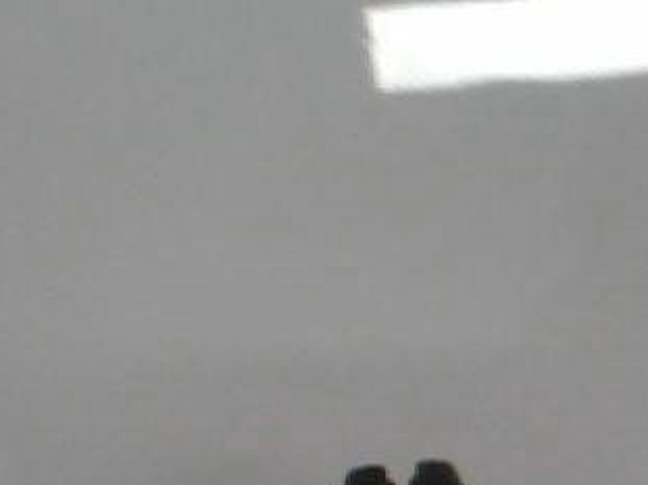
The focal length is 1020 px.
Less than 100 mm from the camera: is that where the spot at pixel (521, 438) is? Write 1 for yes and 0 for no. 0
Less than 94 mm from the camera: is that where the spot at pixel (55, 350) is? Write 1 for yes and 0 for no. 0
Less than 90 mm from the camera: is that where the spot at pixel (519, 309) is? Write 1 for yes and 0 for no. 0
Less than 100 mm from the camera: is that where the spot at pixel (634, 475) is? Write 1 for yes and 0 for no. 0
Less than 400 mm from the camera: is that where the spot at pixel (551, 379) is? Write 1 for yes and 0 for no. 1
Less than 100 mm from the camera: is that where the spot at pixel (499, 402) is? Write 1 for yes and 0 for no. 0
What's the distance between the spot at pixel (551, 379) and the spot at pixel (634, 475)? 23 mm
